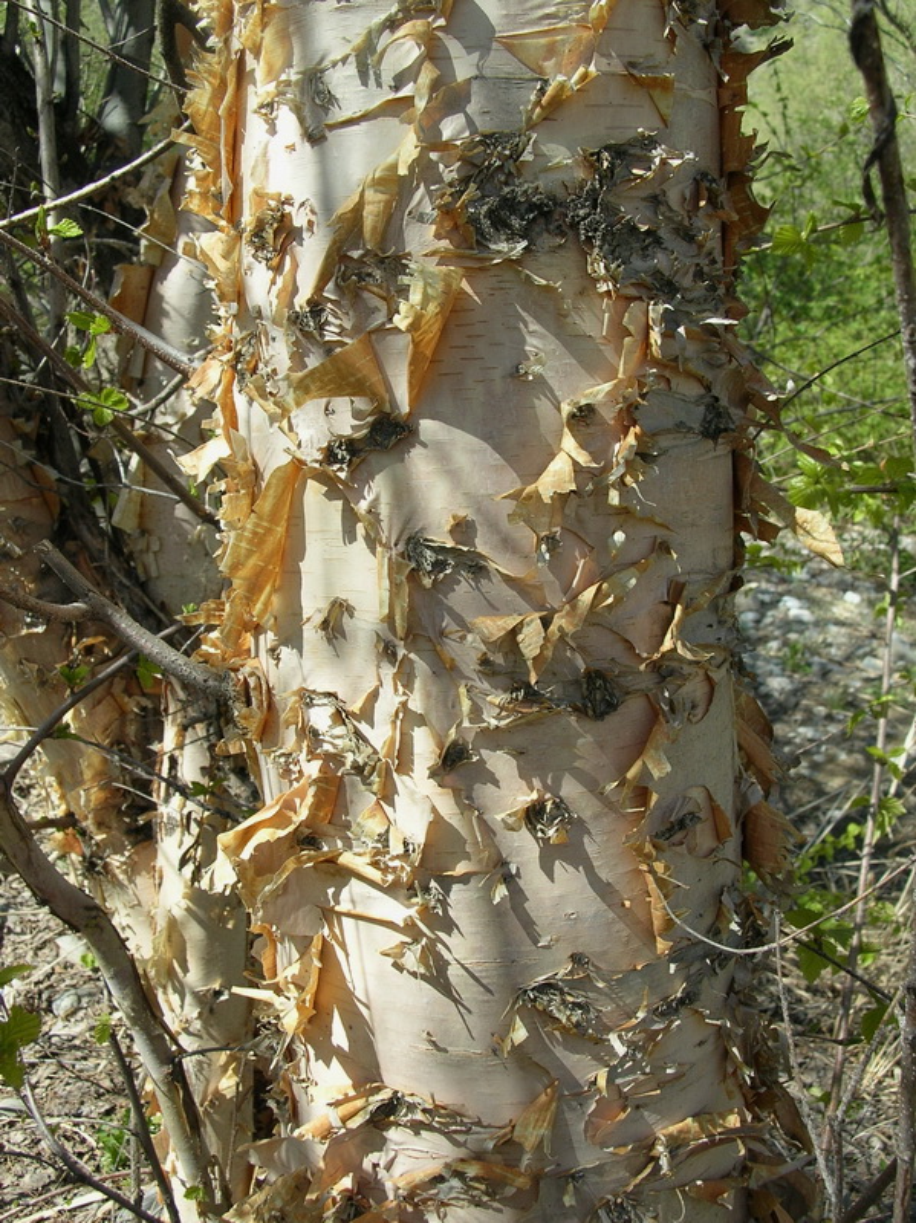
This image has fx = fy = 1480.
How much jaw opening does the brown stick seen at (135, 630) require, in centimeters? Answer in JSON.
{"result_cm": 1.3}

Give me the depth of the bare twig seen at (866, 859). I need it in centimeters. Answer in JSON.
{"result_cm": 109.5}

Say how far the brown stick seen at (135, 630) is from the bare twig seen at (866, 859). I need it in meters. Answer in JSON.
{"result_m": 0.569}

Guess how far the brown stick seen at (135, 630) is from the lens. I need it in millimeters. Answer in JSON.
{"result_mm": 871}

